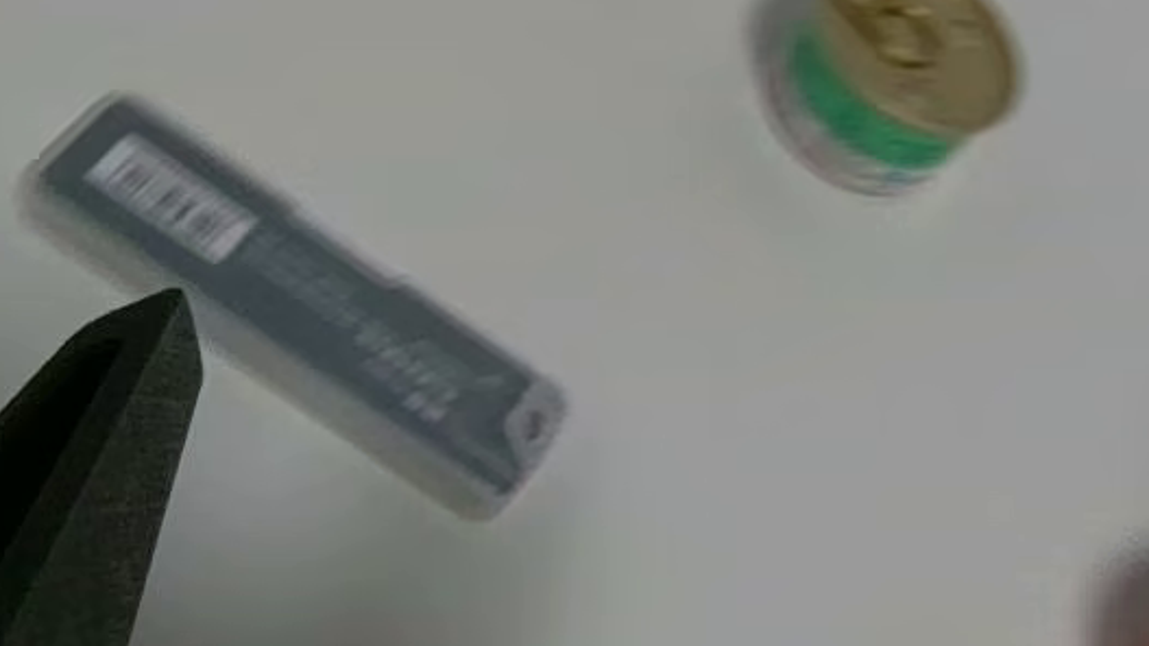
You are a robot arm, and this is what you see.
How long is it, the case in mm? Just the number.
127
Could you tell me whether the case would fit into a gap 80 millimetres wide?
yes
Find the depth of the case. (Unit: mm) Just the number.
310
